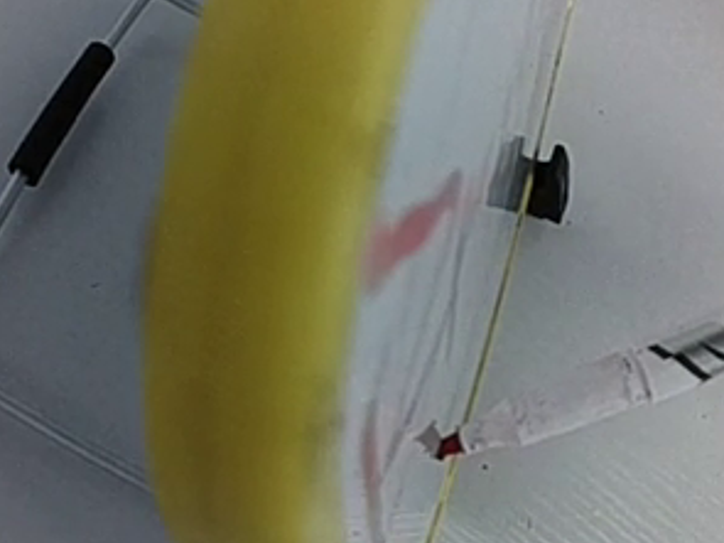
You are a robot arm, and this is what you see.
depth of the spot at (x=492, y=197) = 31 cm
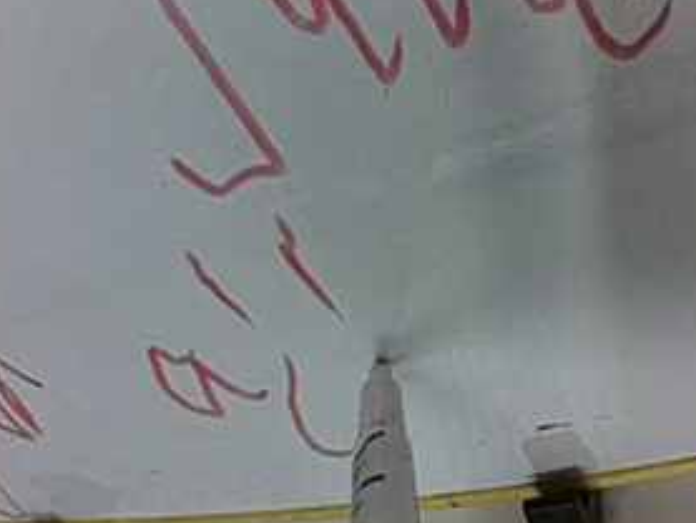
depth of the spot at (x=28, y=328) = 18 cm
